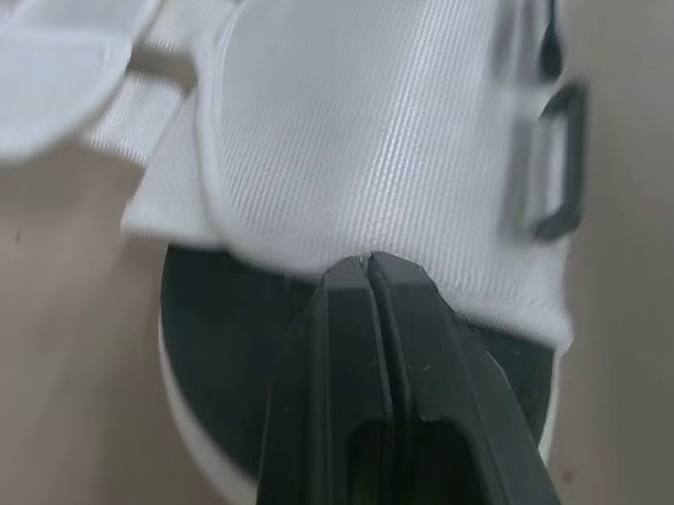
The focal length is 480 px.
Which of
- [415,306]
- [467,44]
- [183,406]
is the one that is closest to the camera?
[415,306]

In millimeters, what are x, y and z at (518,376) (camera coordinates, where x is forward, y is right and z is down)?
(96, 36, 25)

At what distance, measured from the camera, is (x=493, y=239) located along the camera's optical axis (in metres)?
0.11

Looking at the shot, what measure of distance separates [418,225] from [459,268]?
13 millimetres

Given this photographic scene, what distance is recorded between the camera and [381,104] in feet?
0.39

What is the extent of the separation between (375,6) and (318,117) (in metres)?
0.04

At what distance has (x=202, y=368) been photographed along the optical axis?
3.86 inches

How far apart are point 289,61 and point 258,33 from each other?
0.59 inches

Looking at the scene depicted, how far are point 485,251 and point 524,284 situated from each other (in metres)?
0.01

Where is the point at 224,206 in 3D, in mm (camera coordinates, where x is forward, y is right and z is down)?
(107, -25, -10)

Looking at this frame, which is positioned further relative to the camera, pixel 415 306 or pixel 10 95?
pixel 10 95

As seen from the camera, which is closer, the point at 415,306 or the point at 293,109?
the point at 415,306

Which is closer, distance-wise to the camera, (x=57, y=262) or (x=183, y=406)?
(x=183, y=406)

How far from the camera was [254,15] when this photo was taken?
136mm

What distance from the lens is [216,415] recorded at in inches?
3.71

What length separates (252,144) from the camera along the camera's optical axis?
4.54 inches

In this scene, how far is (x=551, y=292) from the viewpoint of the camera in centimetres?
10.2

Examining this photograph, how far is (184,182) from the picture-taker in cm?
11.4

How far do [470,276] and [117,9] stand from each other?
0.444 feet

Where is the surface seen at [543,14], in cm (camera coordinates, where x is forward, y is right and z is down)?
(13.5, 5.8, -6.7)

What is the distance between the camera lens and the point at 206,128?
118mm

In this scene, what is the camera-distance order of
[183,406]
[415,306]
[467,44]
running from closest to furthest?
[415,306]
[183,406]
[467,44]

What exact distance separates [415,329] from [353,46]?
90mm
